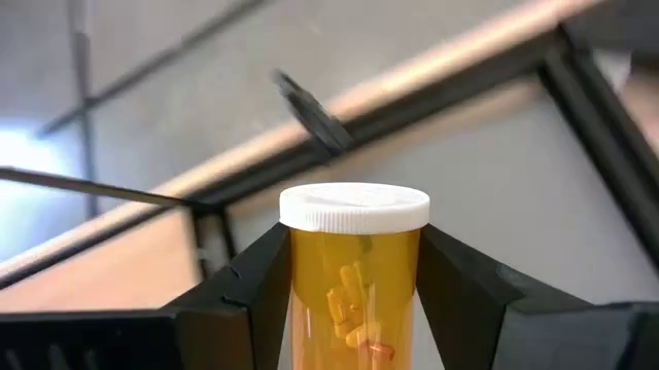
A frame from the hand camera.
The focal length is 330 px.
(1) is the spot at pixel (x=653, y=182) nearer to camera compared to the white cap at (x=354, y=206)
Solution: no
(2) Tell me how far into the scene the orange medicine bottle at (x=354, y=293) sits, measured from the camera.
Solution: about 0.089 metres
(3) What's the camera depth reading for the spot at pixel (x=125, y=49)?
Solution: about 1.210 metres
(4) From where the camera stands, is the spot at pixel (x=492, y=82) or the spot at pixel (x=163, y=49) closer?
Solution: the spot at pixel (x=492, y=82)
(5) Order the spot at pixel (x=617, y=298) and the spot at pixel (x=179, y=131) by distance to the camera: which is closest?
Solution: the spot at pixel (x=617, y=298)
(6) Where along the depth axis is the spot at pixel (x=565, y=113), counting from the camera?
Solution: about 0.188 metres
